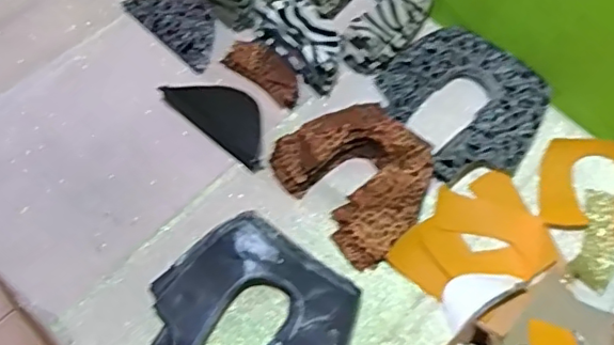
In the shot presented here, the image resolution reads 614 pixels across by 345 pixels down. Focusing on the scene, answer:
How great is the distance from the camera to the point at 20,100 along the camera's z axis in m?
0.781

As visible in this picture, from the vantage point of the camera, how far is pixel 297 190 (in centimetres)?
70.1

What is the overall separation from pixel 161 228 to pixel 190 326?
12.0 cm

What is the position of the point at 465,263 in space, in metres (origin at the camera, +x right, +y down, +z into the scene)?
(0.172, 0.098, 0.664)

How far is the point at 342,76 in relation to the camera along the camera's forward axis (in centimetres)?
77.4

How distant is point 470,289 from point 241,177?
28.2cm

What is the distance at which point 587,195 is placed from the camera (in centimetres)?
70.1

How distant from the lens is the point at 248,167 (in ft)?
2.349

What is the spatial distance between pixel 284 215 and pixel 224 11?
1.018ft

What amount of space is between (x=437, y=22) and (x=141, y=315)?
516mm

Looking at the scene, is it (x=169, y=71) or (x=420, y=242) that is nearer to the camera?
(x=420, y=242)

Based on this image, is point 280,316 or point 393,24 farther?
point 393,24

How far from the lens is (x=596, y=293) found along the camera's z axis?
640mm

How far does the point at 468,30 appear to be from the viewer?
769 millimetres

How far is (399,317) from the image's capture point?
25.30 inches

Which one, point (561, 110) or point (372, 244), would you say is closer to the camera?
point (372, 244)

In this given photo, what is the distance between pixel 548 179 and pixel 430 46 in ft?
0.714

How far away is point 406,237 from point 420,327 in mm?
99

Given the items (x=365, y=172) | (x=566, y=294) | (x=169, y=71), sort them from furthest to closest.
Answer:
(x=169, y=71)
(x=365, y=172)
(x=566, y=294)

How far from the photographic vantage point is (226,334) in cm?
63.7

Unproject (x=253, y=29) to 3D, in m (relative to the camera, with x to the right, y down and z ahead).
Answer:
(-0.071, -0.191, 0.811)

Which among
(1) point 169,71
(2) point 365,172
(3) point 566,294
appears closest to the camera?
(3) point 566,294

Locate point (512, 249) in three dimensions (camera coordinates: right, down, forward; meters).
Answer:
(0.224, 0.084, 0.667)
